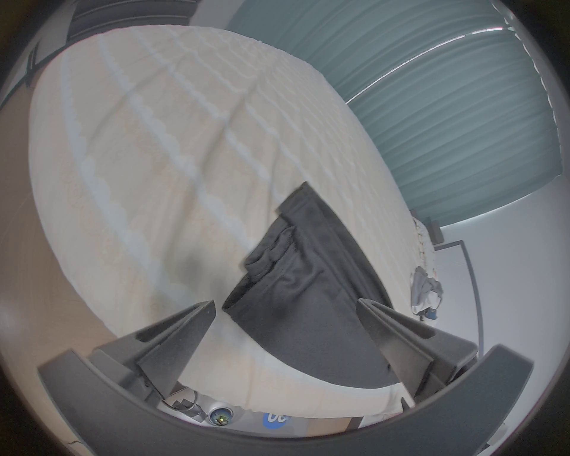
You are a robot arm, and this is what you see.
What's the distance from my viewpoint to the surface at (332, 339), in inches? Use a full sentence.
The surface at (332, 339) is at a depth of 6.7 inches.
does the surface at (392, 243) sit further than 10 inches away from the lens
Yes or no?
Yes
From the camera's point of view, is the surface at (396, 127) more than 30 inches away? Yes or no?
Yes
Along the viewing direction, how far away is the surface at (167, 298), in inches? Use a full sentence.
Relative to the camera, the surface at (167, 298) sits at a depth of 3.6 inches.
